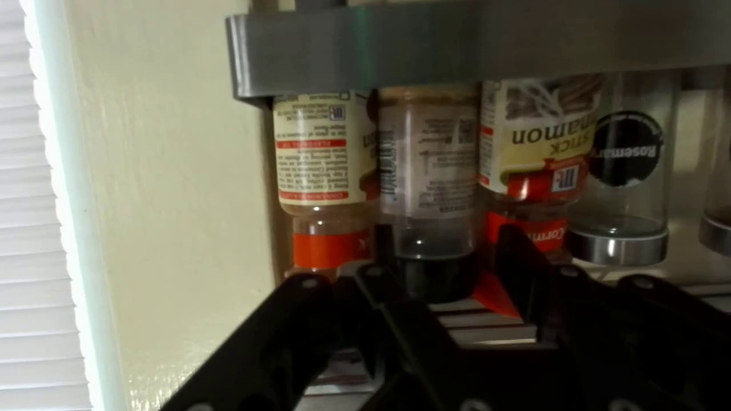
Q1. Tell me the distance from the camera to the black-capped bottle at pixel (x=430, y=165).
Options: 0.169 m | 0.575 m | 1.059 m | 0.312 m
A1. 0.169 m

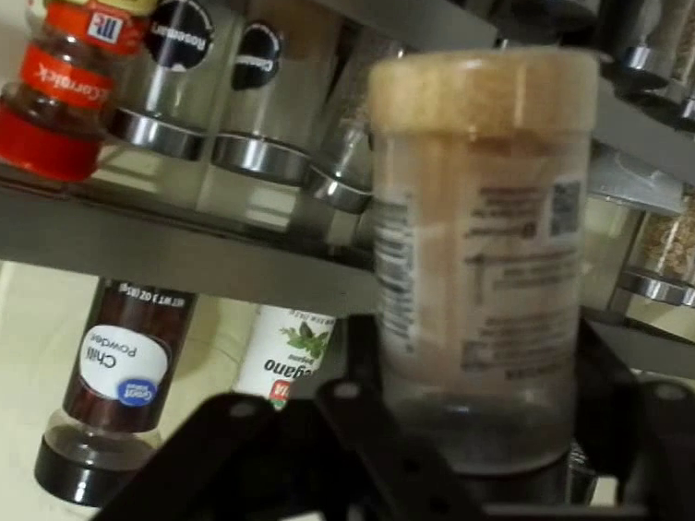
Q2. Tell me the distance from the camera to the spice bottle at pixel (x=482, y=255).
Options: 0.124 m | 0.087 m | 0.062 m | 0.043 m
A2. 0.124 m

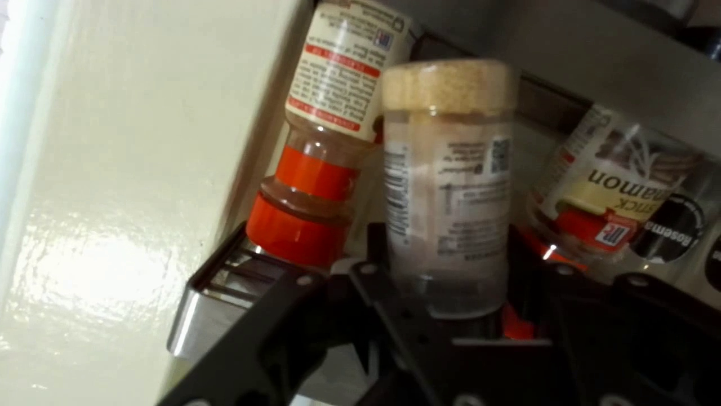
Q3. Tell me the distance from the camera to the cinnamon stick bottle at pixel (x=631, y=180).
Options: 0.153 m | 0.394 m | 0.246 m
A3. 0.153 m

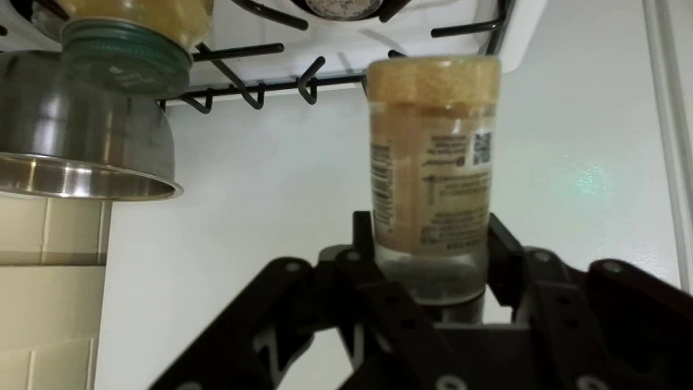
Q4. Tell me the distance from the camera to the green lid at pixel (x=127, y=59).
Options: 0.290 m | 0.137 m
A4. 0.137 m

